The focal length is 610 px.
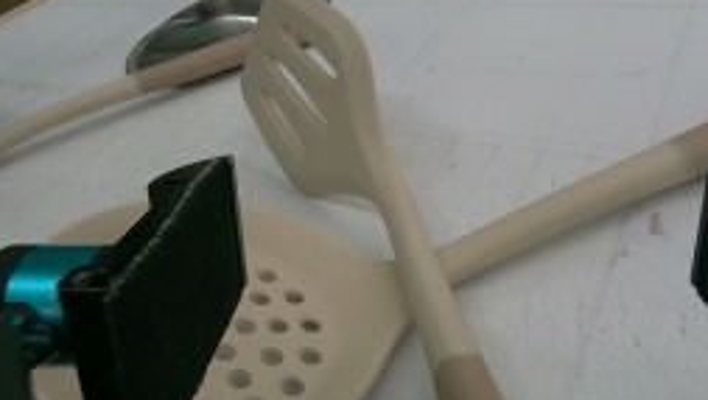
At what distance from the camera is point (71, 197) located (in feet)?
1.043

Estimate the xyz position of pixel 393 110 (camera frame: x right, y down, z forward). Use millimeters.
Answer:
(20, -45, 299)

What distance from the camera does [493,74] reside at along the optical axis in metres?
0.300

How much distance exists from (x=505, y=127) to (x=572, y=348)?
11.6cm

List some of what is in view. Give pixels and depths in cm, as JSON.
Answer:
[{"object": "slotted turner", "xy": [365, 155], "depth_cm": 22.2}, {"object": "perforated skimmer", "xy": [275, 370], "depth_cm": 18.1}]

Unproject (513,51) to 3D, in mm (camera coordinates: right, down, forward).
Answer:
(84, -78, 310)

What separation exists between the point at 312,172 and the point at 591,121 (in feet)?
0.396

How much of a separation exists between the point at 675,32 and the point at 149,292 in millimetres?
295

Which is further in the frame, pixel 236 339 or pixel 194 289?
pixel 236 339

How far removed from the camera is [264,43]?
0.903ft

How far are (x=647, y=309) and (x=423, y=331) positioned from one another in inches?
2.72

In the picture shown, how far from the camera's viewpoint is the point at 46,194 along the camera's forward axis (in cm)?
32.6

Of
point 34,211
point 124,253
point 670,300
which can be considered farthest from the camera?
point 34,211

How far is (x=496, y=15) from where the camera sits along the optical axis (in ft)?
1.142

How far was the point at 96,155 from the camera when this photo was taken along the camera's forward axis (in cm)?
34.6

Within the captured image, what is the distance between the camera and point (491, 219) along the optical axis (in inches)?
8.85

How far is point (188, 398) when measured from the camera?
0.084 metres

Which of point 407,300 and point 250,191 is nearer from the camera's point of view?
point 407,300
